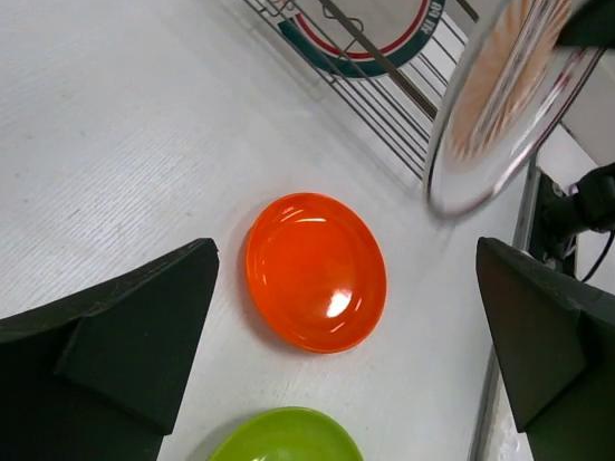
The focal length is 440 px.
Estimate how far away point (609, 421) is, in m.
0.07
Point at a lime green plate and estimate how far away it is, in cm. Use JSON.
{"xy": [291, 433], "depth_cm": 33.5}
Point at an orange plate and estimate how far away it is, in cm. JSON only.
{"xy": [316, 276], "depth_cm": 40.9}
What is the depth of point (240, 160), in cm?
41.5
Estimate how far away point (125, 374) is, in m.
0.09
